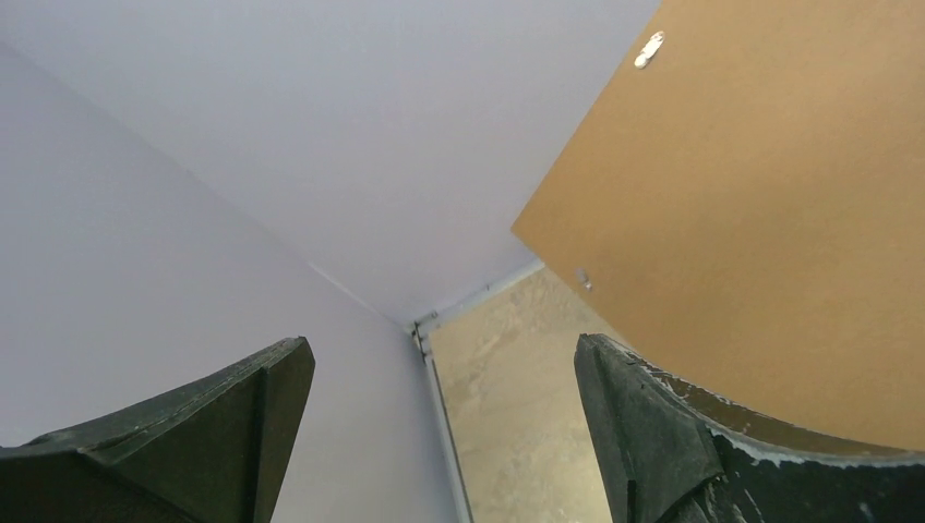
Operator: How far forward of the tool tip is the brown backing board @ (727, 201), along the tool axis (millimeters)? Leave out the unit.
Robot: 165
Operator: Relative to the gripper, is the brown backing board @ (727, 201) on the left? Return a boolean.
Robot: False
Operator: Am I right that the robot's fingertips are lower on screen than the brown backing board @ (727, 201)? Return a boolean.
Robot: True
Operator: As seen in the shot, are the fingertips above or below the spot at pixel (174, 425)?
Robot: Above
